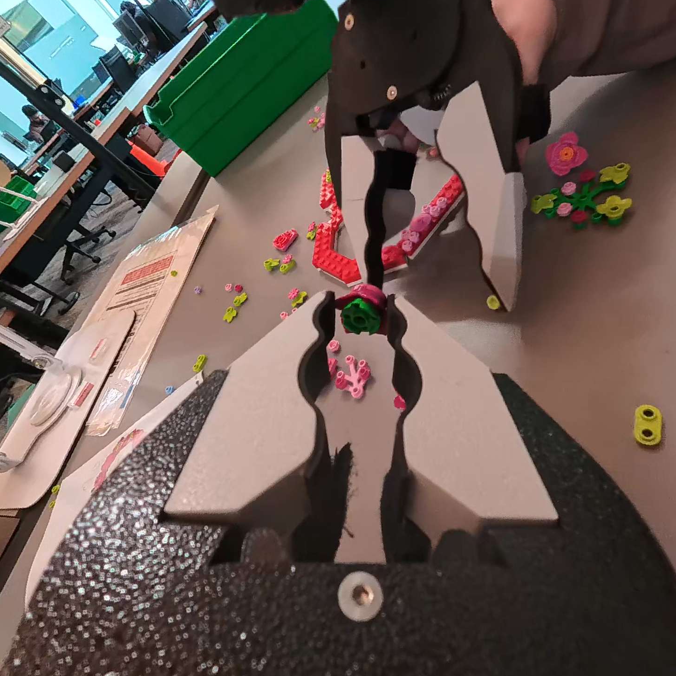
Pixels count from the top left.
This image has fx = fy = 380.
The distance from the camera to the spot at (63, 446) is 379 mm.
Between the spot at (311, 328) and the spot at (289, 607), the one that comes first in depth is the spot at (289, 607).
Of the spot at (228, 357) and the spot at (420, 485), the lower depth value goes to the spot at (420, 485).
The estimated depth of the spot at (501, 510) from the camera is 63 mm.
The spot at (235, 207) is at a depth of 479 mm.
